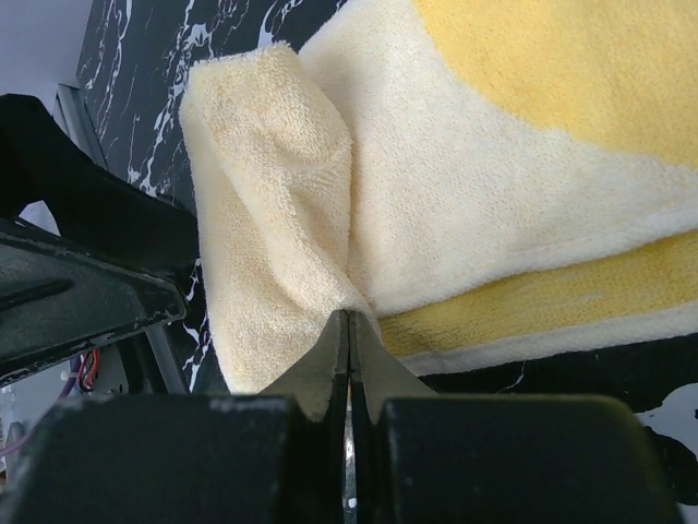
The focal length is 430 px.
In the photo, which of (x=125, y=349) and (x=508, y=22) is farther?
(x=125, y=349)

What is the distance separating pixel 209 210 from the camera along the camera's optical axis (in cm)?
17.0

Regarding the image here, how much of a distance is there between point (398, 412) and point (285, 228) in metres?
0.12

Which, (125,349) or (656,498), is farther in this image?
(125,349)

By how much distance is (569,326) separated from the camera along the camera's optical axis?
0.344ft

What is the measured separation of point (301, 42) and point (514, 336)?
15.4cm

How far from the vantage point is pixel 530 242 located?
4.31 inches

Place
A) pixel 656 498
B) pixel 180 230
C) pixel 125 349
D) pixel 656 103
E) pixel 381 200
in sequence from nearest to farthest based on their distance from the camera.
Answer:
pixel 656 498 < pixel 656 103 < pixel 381 200 < pixel 180 230 < pixel 125 349

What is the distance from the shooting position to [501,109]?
11.6 centimetres

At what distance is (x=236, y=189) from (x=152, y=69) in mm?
212

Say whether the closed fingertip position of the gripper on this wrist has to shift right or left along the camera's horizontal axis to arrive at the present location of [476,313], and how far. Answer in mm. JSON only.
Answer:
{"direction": "right", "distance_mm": 37}

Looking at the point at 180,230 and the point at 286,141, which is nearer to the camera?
the point at 286,141

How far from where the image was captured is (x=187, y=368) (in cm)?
25.4

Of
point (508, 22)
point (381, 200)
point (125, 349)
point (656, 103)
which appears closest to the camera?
point (656, 103)

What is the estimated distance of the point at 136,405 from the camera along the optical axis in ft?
0.11

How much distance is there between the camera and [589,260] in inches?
4.06

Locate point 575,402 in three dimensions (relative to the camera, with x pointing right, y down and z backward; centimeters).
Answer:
(1.8, 1.1, -3.4)

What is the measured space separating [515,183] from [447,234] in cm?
2.3

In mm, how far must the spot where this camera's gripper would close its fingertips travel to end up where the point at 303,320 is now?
16

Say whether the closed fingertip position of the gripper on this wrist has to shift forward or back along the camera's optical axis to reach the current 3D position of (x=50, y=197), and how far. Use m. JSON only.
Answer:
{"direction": "forward", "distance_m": 0.059}

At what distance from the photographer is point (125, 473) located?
3.0 cm

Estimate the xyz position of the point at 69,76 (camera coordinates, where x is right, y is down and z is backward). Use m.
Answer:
(-0.331, -0.221, -0.492)

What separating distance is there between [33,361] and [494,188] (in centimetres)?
15.9

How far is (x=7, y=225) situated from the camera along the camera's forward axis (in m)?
0.13

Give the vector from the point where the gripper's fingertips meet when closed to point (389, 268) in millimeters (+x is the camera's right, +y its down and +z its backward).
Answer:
(13, -19, 12)

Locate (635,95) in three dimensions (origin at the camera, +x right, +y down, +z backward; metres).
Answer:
(0.062, -0.038, -0.093)
